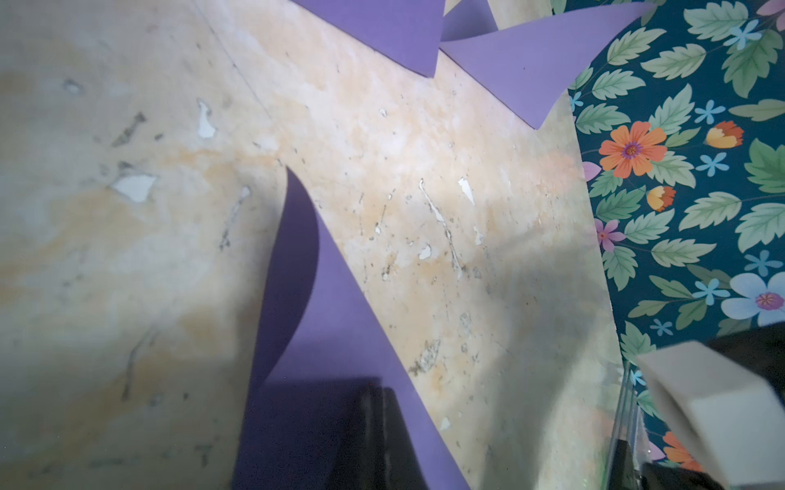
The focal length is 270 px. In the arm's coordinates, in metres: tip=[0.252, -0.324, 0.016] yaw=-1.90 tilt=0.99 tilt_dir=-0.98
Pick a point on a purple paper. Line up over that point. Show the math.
Purple paper: at (470, 21)
Going straight down, the gripper lands at: (367, 396)
Gap right in the picture ~ 0.103 m
Gap up in the picture ~ 0.252 m
Picture right, in the arm's axes = (cos(yaw), sin(yaw)) = (cos(-1.90), sin(-1.90)) = (-0.323, -0.946)
Picture up, in the arm's axes = (-sin(yaw), cos(yaw)) = (0.946, -0.323)
Move = gap right * picture right + gap up * picture up = 0.103 * (-0.323, -0.946) + 0.252 * (0.946, -0.323) = (0.205, -0.179) m
New position = tip + move = (0.252, -0.324) + (0.205, -0.179) = (0.457, -0.503) m
Distance to move = sqrt(0.205**2 + (-0.179)**2) = 0.272 m
Lined up before the move (within 0.02 m)? 0.272 >= 0.02, so no
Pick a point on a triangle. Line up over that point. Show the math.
Triangle: at (527, 60)
Going straight down, the gripper lands at: (367, 396)
Gap right in the picture ~ 0.133 m
Gap up in the picture ~ 0.214 m
Picture right, in the arm's axes = (cos(yaw), sin(yaw)) = (cos(-1.90), sin(-1.90)) = (-0.323, -0.946)
Picture up, in the arm's axes = (-sin(yaw), cos(yaw)) = (0.946, -0.323)
Move = gap right * picture right + gap up * picture up = 0.133 * (-0.323, -0.946) + 0.214 * (0.946, -0.323) = (0.159, -0.195) m
New position = tip + move = (0.252, -0.324) + (0.159, -0.195) = (0.411, -0.519) m
Distance to move = sqrt(0.159**2 + (-0.195)**2) = 0.252 m
Lined up before the move (within 0.02 m)? 0.252 >= 0.02, so no
